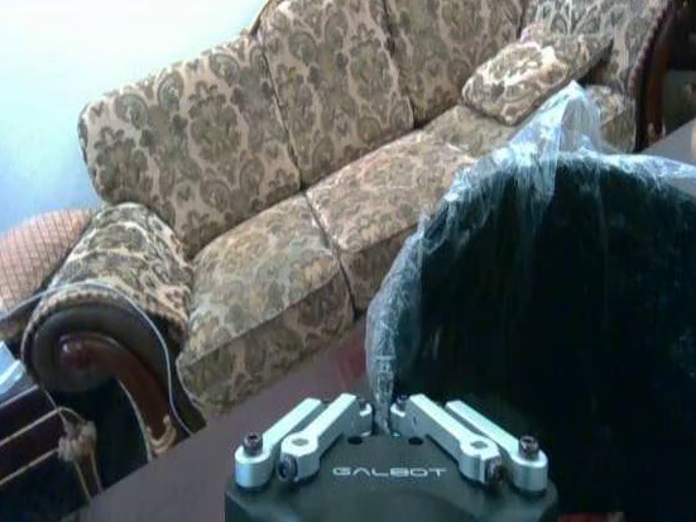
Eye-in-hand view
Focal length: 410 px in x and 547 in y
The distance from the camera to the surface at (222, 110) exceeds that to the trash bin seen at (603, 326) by 1.35 metres.
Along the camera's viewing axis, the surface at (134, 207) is 1.58 metres out.
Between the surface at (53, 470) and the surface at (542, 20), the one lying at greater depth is the surface at (542, 20).
